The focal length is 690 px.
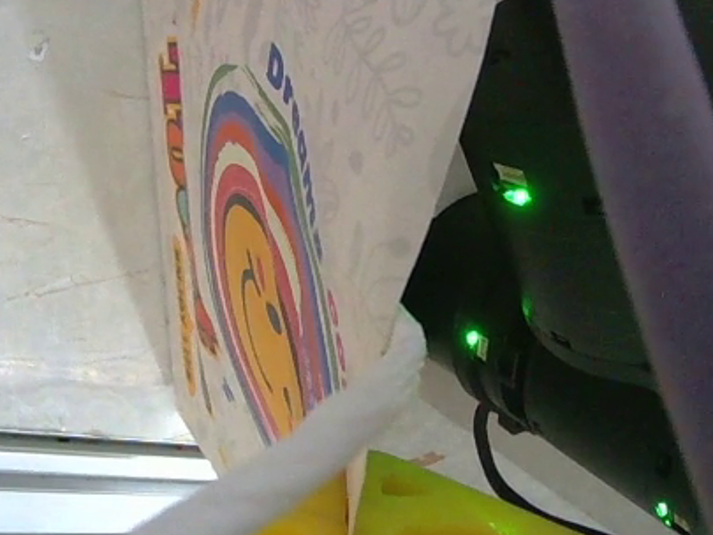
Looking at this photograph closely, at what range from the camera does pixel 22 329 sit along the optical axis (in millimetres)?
297

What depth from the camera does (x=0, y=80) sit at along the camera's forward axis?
10.64 inches

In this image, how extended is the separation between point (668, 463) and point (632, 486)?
1.7cm

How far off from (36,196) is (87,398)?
0.10 m

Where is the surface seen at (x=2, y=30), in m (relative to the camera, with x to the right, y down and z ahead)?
(-0.141, -0.094, 0.266)

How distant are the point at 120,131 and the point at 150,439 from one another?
0.15m

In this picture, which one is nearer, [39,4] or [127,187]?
[39,4]

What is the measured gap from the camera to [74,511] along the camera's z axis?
32.8 centimetres

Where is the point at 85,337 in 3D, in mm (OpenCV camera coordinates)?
(-123, 31, 311)

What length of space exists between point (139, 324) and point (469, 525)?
0.902 ft

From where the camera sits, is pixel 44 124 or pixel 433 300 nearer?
pixel 433 300

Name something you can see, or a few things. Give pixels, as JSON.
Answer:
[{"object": "paper bag", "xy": [291, 157]}]

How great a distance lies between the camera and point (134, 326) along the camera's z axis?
1.055 ft

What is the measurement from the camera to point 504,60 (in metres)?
0.12

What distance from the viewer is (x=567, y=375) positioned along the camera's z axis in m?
0.17

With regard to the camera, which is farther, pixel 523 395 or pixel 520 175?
pixel 523 395

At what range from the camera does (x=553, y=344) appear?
0.487 ft

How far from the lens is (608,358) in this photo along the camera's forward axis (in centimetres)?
13.7
